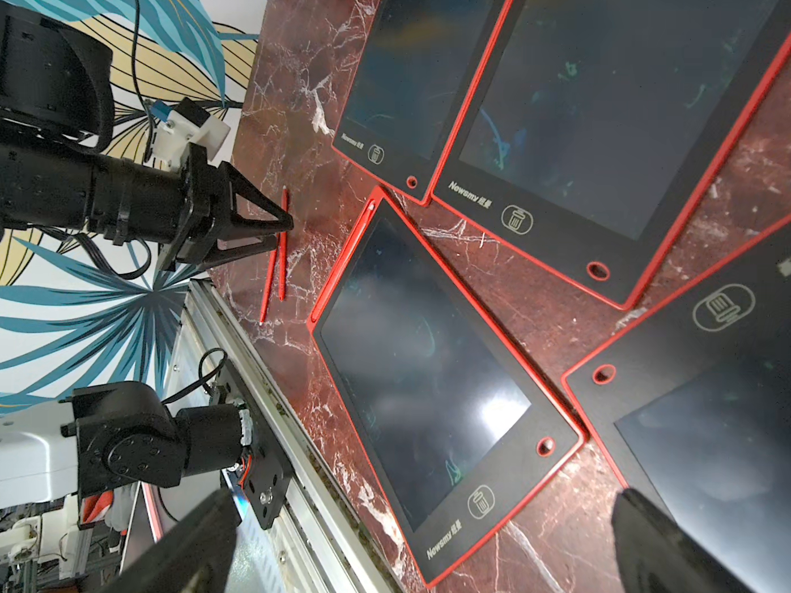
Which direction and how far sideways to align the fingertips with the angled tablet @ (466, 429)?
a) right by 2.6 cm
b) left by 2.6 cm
a
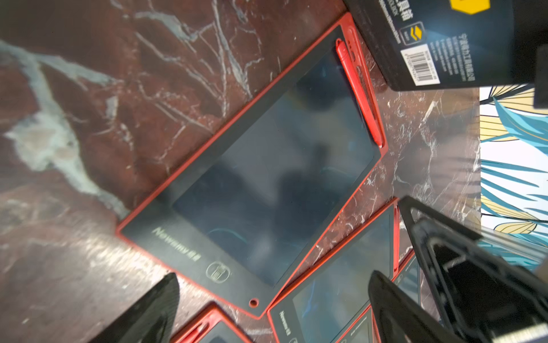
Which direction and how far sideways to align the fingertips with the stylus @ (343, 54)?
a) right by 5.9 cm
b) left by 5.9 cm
a
